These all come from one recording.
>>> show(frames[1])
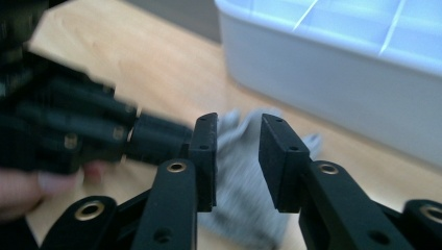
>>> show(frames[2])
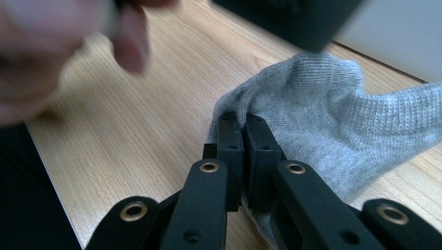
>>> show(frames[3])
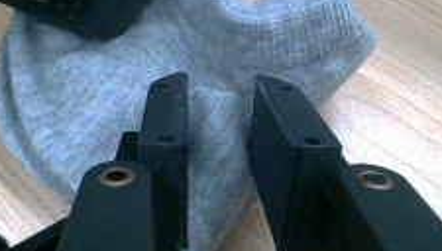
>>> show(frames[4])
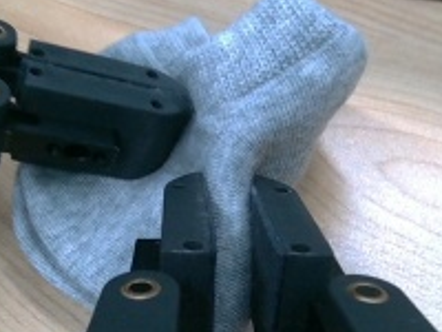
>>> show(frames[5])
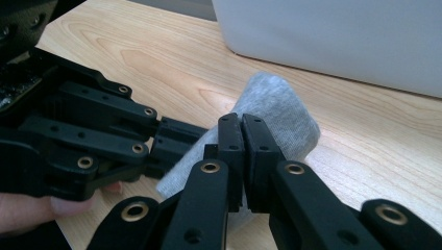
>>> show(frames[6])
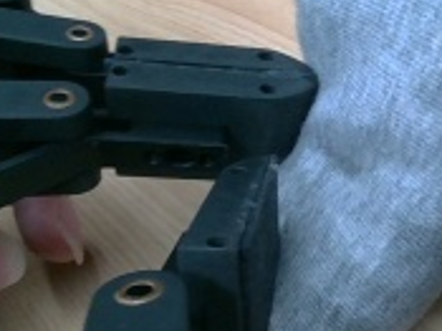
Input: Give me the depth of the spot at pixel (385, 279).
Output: approximately 0.077 m
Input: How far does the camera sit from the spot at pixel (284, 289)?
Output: approximately 0.086 m
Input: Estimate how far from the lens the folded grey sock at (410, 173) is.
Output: approximately 0.077 m
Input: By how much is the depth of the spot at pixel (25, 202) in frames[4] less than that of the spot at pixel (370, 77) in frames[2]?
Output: 0.047 m
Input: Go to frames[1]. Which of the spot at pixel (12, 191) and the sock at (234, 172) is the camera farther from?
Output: the sock at (234, 172)
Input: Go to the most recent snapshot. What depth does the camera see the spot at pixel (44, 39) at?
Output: approximately 0.114 m
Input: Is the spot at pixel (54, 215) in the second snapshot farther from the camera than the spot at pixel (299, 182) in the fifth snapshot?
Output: yes
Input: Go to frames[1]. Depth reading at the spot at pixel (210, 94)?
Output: approximately 0.214 m
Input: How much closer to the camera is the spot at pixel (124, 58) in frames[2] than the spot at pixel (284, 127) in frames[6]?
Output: 0.024 m
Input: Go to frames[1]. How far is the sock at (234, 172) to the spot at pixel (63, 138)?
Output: approximately 0.103 m
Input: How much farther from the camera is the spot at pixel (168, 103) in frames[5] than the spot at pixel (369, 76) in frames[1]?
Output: 0.063 m
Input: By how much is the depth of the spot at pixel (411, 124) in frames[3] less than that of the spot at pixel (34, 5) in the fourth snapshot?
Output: 0.072 m
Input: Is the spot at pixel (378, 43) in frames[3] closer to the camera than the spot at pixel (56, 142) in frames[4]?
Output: no
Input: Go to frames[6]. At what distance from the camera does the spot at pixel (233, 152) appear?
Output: approximately 0.109 m
